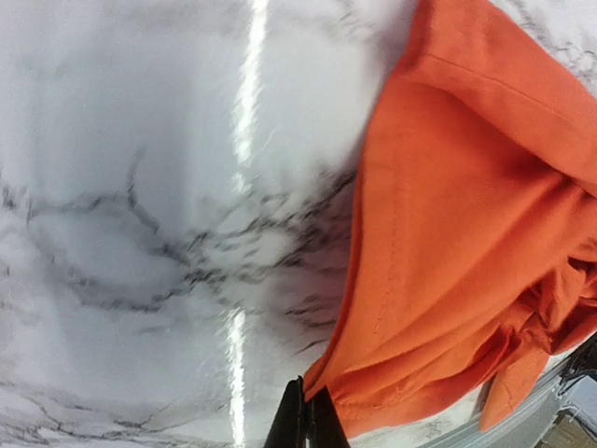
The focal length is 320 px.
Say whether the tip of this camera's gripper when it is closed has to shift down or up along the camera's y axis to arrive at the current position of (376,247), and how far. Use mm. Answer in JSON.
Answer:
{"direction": "up", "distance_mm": 46}

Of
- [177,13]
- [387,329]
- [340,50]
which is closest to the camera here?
[177,13]

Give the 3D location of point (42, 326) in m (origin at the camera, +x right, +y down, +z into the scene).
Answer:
(-0.103, 0.038, 0.090)

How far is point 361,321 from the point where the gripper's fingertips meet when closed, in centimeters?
3.6

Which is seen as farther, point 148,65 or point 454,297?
point 454,297

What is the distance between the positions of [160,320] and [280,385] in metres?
0.065

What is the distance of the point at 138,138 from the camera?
8.6 centimetres

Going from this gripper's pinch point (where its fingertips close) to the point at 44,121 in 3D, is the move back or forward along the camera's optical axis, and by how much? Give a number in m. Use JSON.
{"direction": "back", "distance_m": 0.021}

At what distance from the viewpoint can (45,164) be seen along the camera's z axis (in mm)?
76

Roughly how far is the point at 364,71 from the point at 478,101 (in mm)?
51

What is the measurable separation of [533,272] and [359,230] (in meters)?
0.110

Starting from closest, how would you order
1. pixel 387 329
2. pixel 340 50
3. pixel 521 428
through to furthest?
pixel 340 50 < pixel 387 329 < pixel 521 428

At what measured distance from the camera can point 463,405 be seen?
220mm

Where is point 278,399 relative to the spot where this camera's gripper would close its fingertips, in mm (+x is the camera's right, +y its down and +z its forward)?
(-14, 30, 47)

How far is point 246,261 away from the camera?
0.365ft

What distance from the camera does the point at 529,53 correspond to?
0.342 feet

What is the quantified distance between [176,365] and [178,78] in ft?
0.355

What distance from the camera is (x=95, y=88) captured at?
0.075 m

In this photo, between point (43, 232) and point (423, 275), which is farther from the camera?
point (423, 275)

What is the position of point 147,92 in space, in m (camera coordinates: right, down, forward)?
(-0.048, -0.042, 0.082)

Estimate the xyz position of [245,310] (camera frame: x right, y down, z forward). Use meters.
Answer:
(-0.023, 0.031, 0.117)

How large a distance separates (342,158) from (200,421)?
13.7 centimetres

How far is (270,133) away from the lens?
10.0 cm

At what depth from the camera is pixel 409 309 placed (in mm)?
125

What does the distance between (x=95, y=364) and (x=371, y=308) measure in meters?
0.117

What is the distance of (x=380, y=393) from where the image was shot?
0.147 metres

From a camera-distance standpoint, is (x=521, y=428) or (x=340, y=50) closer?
(x=340, y=50)
